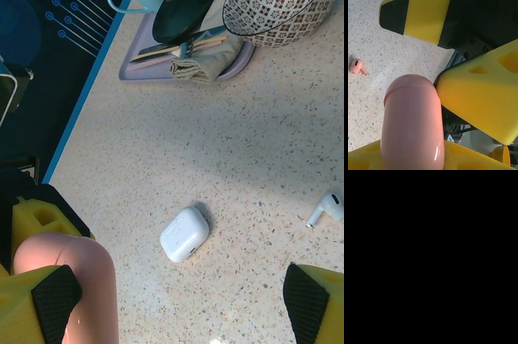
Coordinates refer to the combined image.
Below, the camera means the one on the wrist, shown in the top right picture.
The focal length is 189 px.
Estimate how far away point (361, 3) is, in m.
0.309
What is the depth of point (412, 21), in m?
0.135
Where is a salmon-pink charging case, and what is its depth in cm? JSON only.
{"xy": [413, 130], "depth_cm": 5.5}
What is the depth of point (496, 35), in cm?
13.7
